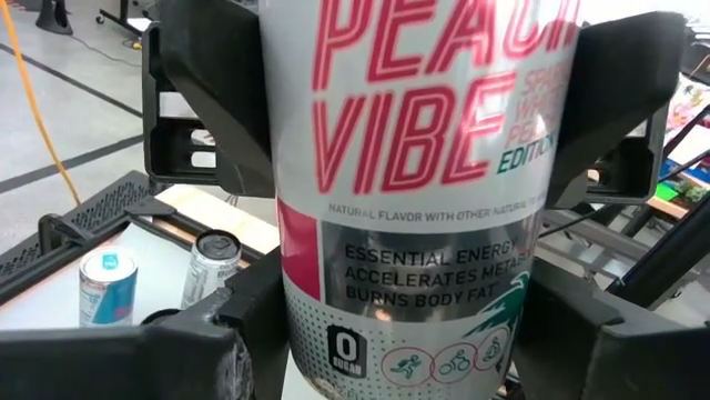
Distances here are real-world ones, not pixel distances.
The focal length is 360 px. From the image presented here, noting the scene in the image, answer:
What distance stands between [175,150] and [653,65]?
13.2 cm

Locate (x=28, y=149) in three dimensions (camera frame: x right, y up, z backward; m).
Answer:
(-1.737, 0.283, -1.872)

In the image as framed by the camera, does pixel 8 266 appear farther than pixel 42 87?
No

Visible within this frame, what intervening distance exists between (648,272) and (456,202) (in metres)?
0.525

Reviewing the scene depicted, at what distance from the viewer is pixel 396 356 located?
7.3 cm

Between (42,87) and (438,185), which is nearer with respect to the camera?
(438,185)

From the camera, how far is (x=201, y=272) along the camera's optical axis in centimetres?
42.8

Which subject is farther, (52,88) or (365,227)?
(52,88)

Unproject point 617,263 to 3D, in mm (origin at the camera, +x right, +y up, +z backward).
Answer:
(2023, -472, -2772)

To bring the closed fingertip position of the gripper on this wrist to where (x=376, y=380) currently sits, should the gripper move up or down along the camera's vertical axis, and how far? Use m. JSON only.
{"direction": "down", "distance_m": 0.018}

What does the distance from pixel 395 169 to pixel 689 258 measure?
533 mm

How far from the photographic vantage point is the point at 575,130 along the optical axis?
0.067m

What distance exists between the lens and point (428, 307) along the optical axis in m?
0.069

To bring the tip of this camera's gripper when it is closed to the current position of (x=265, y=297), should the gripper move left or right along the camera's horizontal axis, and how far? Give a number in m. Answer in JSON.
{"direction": "left", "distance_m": 0.030}

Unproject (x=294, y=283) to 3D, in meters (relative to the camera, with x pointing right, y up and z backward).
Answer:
(-0.014, -0.018, -0.079)

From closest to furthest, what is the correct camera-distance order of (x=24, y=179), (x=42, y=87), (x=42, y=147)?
(x=24, y=179), (x=42, y=147), (x=42, y=87)

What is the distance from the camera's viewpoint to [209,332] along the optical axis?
0.197ft

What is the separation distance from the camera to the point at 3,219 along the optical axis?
148.3 centimetres

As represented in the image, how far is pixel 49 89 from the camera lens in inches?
93.83

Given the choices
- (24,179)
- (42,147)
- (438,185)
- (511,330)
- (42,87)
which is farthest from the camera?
(42,87)

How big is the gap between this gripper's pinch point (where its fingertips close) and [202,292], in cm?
39.9

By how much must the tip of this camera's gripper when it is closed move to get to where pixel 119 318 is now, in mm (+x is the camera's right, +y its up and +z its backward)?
(-283, -112, -297)

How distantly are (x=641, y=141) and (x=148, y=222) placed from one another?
0.671m

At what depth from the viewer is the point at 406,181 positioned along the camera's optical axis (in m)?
0.060

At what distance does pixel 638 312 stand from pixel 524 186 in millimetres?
33

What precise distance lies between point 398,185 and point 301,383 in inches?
19.90

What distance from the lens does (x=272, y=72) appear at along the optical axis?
6.5 centimetres
